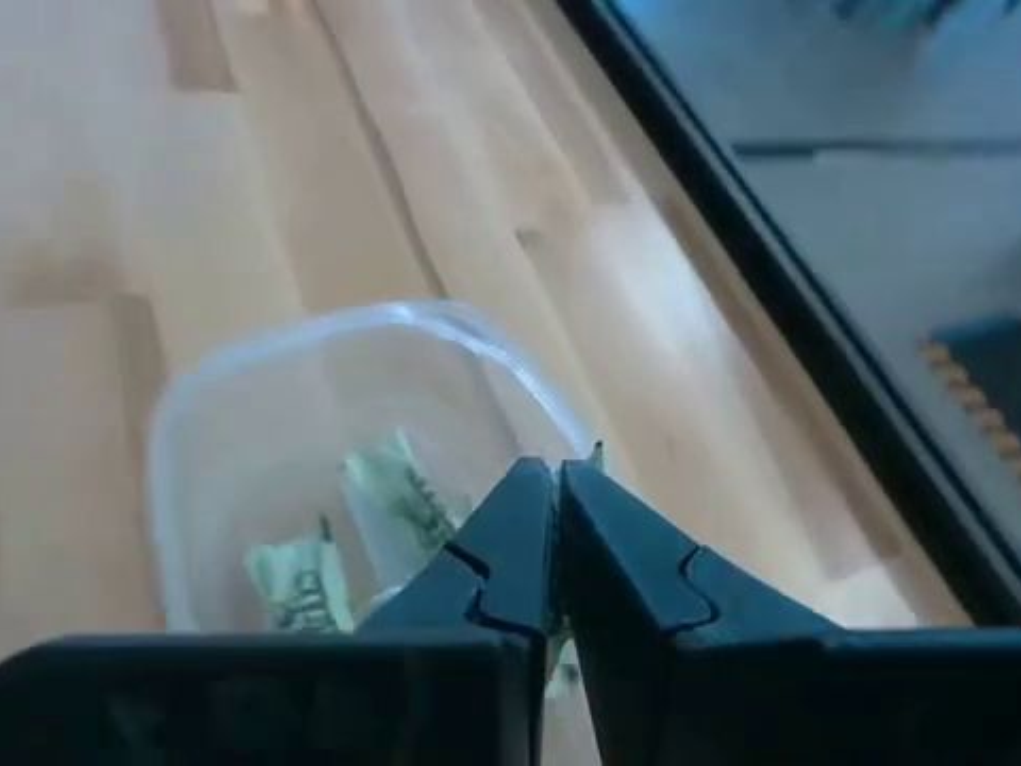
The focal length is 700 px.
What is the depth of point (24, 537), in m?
0.17
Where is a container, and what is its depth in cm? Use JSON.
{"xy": [394, 371], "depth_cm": 22.2}
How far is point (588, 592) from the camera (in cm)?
8.6
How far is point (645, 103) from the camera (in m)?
0.34
